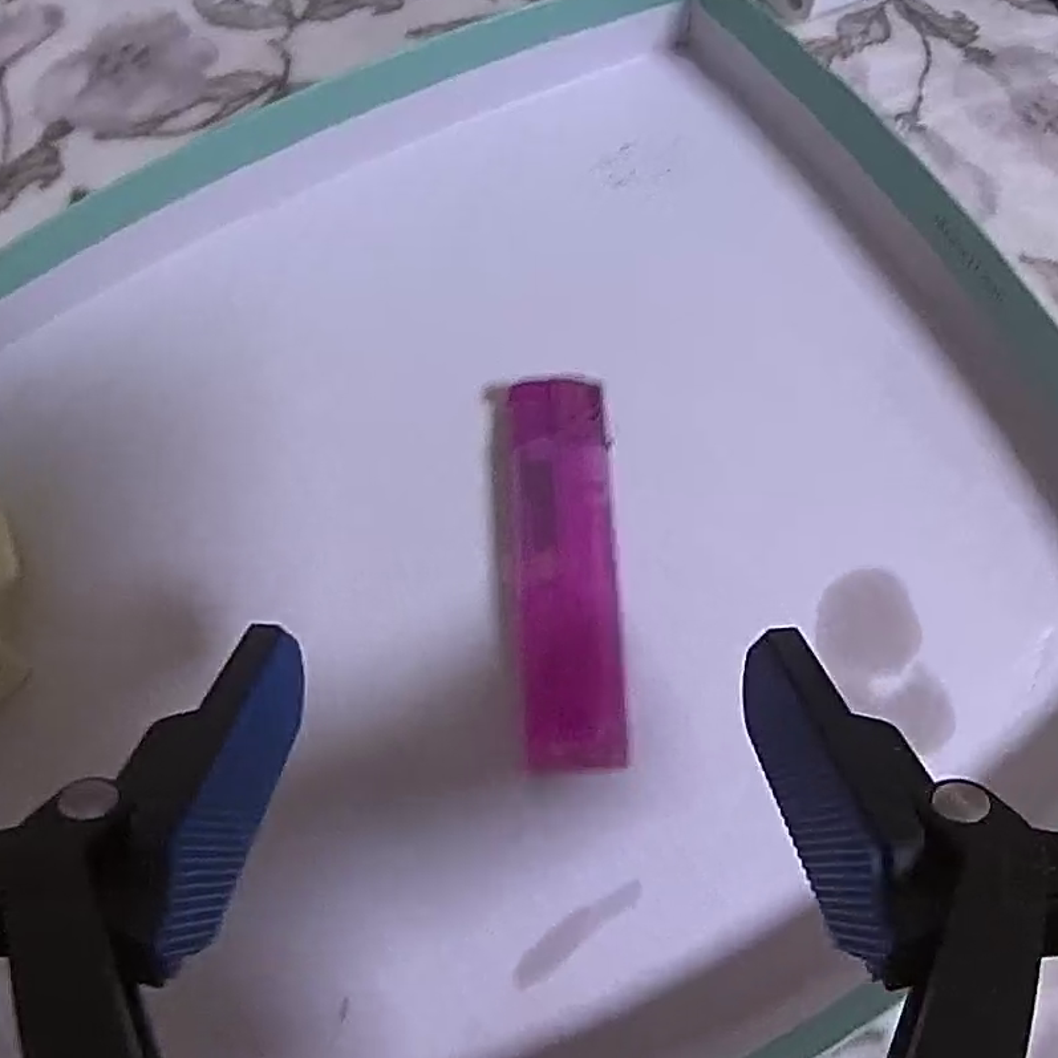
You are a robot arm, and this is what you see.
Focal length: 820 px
With zero at the image's left edge, would a horizontal ruler reading at the teal-rimmed box lid exceed one at the purple lighter?
yes
Would the NumPy slice img[:, img.shape[1] // 2:] include the teal-rimmed box lid?
yes
Calling sorted(objects, key=lambda o: o.y) on pixel coordinates with y pointing down, which is last, the teal-rimmed box lid or the purple lighter?
the purple lighter
With y measured downward from the top of the image, whose center has the higher y number, the purple lighter or the teal-rimmed box lid?
the purple lighter
